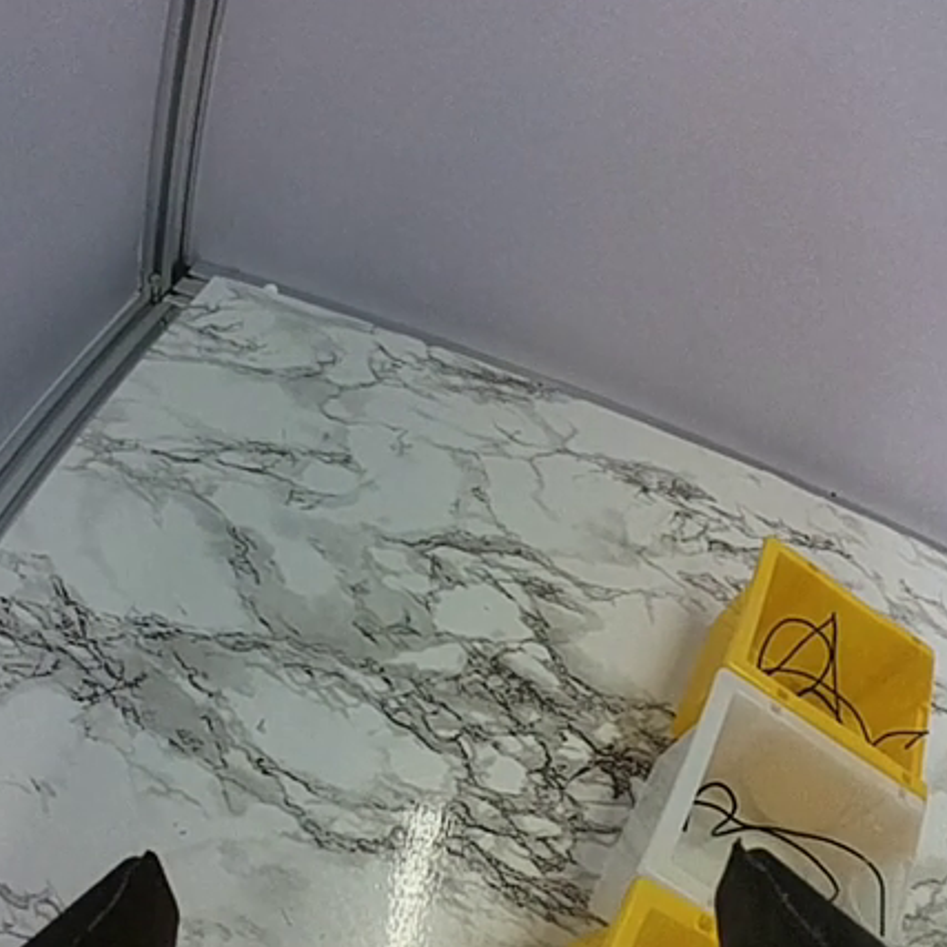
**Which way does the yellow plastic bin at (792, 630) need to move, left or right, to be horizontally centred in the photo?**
left

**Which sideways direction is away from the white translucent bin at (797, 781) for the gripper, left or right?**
left

